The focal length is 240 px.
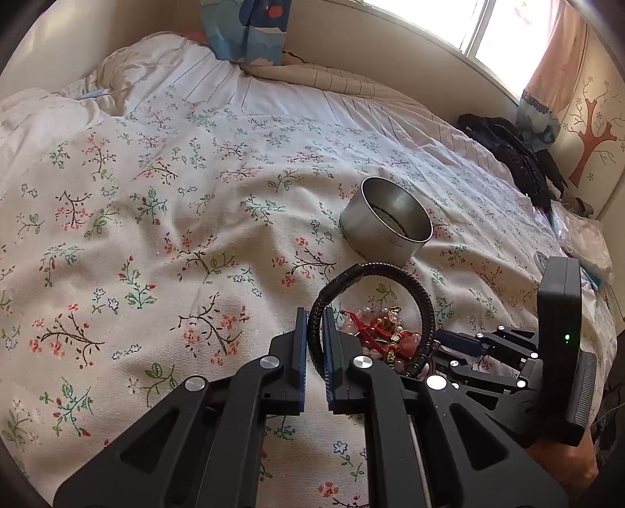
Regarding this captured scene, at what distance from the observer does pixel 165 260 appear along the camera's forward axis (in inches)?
7.67

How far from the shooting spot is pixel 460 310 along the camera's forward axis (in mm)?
225

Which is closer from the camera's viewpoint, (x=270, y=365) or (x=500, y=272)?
(x=270, y=365)

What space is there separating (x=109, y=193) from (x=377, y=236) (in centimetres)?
29.6

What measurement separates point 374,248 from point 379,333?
0.091 metres

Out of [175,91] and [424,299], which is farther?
[175,91]

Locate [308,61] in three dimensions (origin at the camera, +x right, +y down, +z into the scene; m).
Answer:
(-0.010, -0.807, 0.771)

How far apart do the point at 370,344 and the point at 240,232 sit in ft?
0.476

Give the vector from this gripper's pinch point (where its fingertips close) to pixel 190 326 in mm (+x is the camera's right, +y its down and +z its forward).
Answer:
(-77, 12, 7)

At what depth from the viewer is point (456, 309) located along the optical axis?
0.224m

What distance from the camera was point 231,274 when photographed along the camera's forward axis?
188 millimetres

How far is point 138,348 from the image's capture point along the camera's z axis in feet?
0.388

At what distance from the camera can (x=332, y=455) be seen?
10.1 cm

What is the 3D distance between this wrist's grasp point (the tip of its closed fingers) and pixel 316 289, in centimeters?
6.0

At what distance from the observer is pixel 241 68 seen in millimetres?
632

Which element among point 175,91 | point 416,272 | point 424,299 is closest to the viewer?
point 424,299

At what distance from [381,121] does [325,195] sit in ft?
1.646

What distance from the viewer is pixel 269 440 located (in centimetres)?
9.6

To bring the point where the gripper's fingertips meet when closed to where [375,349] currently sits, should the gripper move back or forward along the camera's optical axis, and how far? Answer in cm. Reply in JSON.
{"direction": "forward", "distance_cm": 3.1}

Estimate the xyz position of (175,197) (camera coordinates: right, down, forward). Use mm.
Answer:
(-149, -64, 232)

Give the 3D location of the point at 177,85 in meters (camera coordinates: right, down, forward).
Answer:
(-0.309, -0.392, 0.391)

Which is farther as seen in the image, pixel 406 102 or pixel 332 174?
pixel 406 102

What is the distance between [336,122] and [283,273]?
18.87 inches

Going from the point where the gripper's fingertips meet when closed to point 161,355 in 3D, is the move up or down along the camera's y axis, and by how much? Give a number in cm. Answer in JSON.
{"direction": "down", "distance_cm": 2.6}

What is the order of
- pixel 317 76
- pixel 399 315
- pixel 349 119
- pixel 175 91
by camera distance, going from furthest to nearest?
pixel 317 76 > pixel 349 119 > pixel 175 91 > pixel 399 315

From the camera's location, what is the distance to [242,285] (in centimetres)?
17.7

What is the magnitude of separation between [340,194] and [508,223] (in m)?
0.461
